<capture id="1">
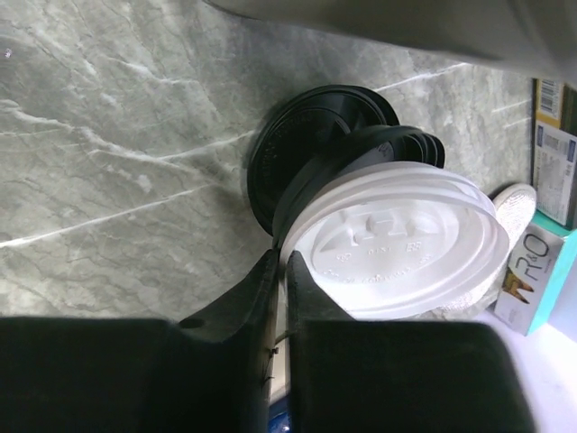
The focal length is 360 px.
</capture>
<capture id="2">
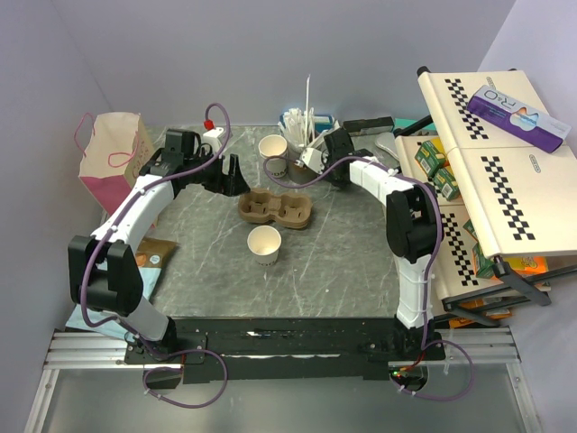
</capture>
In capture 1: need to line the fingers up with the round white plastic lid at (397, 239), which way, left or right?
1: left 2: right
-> 2
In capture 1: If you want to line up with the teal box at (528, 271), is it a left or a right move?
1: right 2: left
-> 1
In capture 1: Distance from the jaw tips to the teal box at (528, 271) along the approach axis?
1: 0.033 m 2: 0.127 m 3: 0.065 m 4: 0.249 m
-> 2
